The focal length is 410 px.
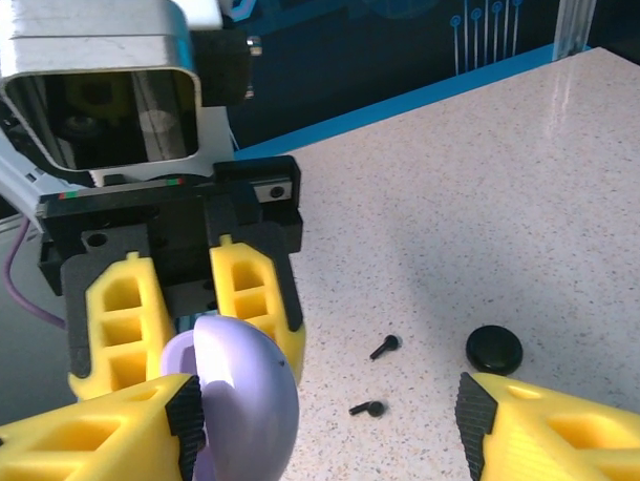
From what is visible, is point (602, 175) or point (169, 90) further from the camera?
point (602, 175)

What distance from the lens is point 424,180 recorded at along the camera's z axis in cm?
57.3

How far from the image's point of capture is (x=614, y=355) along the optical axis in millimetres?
356

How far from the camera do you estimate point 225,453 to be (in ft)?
0.300

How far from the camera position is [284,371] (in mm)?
98

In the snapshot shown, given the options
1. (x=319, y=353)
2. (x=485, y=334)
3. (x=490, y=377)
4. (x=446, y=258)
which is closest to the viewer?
(x=490, y=377)

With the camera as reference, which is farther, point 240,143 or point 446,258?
point 240,143

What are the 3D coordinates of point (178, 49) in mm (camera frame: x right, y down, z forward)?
(-33, -45, 97)

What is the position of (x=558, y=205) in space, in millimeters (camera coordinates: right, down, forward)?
(285, -42, 485)

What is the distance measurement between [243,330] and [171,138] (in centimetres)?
6.1

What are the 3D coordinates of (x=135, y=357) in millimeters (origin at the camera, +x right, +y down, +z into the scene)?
(-53, 34, 118)

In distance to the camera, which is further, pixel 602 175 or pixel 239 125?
pixel 239 125

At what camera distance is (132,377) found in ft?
0.392

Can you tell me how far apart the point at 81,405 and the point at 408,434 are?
1.102ft

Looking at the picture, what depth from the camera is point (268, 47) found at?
66.2 cm

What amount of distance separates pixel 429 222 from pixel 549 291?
6.27 inches

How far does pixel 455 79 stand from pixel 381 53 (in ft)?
0.503

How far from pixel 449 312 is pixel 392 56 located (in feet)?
1.607

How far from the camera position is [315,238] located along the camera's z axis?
54.7 centimetres

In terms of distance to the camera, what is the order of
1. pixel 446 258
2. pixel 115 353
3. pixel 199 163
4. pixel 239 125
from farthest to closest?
pixel 239 125, pixel 446 258, pixel 199 163, pixel 115 353

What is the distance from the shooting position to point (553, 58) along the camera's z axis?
737 millimetres

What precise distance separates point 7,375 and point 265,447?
1.933 ft

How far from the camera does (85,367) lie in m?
0.114
